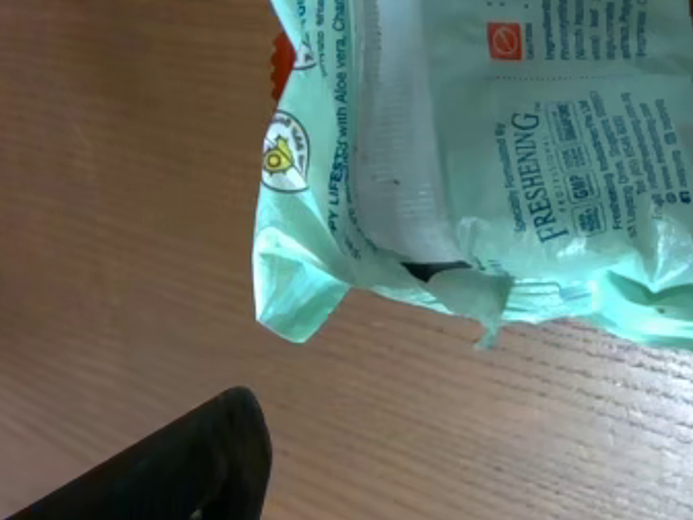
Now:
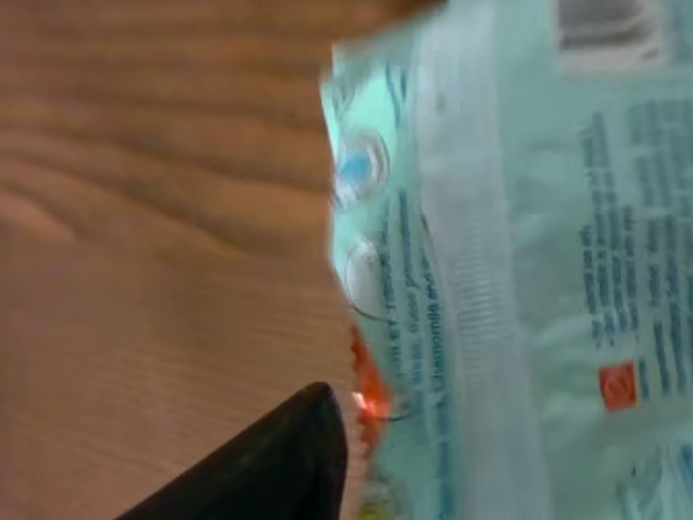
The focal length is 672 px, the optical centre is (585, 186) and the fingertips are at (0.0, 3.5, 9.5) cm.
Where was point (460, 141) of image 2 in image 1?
out of view
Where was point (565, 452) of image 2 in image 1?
[450, 86]
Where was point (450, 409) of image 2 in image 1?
[349, 46]
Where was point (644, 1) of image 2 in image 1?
out of view
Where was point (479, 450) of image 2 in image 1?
[372, 82]
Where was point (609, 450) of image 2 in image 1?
[491, 94]
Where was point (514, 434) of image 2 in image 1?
[405, 69]
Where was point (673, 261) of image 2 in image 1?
out of view
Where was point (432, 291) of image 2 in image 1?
out of view
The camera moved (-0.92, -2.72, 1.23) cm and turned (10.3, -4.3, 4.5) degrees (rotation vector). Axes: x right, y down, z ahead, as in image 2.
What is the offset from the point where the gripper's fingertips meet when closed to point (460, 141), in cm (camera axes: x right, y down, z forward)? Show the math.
Same point in image 1: out of view, so can't triangulate
Depth: about 9.1 cm
Right of the camera = (x - centre x) * depth / focal length = (460 - 585) * 9.1 / 672 = -1.7 cm
Down from the camera = (y - centre y) * depth / focal length = (141 - 186) * 9.1 / 672 = -0.6 cm
Offset = (right, down, depth) - fingertips = (-1.7, -0.6, 9.1) - (0.0, 3.5, 9.5) = (-1.7, -4.1, -0.4) cm
Would the fingertips close on that exact spot? no
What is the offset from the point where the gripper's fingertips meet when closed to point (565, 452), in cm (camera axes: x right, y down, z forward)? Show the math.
Same point in image 1: (450, 86)
Lens distortion: small
With the camera's turn undone = (450, 86) rotated by (-10.3, 4.3, -4.5) degrees = (500, 217)
Parallax in y = 217 - 452 = -235 px
Pixels from centre = 217 - 186 = 31 px
Depth = (focal length * move down - pixels from centre * move ahead) / parallax = (672 * (-2.72) - 31 * 1.23) / (-235) = (-1827.84 - 38.13) / (-235) = -1865.97 / (-235) = 7.9 cm
Right of the camera = (x - centre x) * depth / focal length = (565 - 585) * 7.9 / 672 = -0.2 cm
Down from the camera = (y - centre y) * depth / focal length = (452 - 186) * 7.9 / 672 = 3.1 cm
Offset = (right, down, depth) - fingertips = (-0.2, 3.1, 7.9) - (0.0, 3.5, 9.5) = (-0.2, -0.4, -1.6) cm
Would the fingertips close on that exact spot? yes
